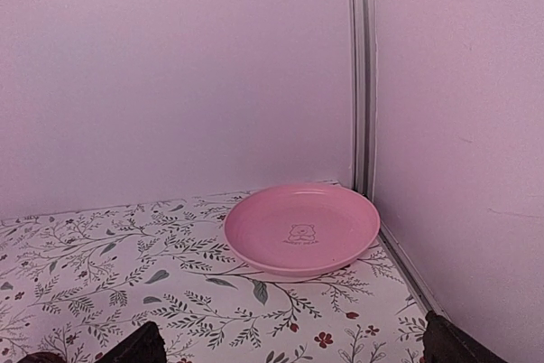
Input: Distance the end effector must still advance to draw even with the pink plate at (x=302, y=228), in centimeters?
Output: 27.8 cm
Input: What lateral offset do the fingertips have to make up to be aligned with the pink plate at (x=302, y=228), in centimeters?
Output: 1.7 cm right
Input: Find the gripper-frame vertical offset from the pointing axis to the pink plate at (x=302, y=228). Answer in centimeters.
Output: 13.9 cm down
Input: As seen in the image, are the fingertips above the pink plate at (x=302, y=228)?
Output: no
